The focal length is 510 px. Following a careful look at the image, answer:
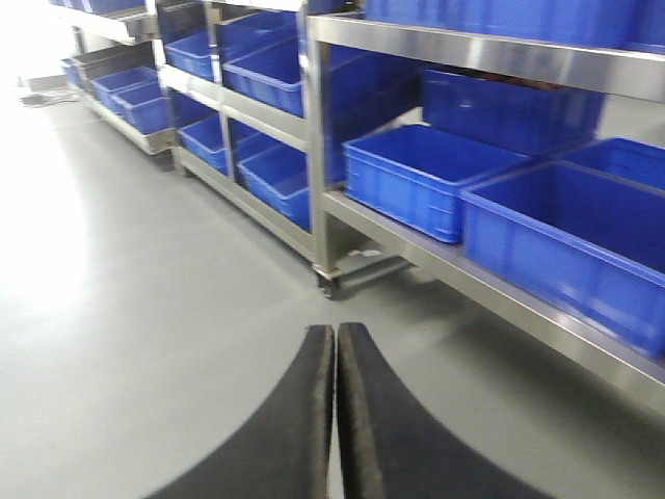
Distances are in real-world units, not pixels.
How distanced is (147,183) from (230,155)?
0.75 metres

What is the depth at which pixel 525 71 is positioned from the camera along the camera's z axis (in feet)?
2.84

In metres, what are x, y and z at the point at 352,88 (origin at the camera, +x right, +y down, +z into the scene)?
(0.065, -0.428, 1.546)

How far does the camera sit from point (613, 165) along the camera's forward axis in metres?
1.46

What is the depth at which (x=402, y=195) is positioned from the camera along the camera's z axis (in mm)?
1356

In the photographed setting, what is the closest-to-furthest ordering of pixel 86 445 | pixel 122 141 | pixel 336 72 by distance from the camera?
pixel 86 445 → pixel 336 72 → pixel 122 141

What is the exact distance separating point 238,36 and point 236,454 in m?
2.15

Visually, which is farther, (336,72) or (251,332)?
(251,332)

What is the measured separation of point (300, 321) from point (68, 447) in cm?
70.9

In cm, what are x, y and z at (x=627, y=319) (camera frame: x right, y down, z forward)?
(52.8, 15.7, 92.6)

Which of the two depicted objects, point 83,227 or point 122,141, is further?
point 122,141

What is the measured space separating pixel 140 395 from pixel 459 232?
3.083 feet

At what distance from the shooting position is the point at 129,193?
8.465 ft

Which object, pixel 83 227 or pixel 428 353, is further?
pixel 83 227

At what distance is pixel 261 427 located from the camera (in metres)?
0.08

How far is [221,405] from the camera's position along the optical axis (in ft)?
4.41

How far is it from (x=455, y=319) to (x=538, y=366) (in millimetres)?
284

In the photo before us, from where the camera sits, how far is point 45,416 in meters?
1.33

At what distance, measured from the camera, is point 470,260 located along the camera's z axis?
1213mm

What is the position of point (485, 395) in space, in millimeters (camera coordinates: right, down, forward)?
(405, 430, 1358)

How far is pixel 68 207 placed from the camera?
2.46 metres

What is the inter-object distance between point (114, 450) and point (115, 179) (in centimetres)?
184.3

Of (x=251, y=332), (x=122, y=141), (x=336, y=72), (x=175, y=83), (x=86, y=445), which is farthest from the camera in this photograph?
(x=122, y=141)
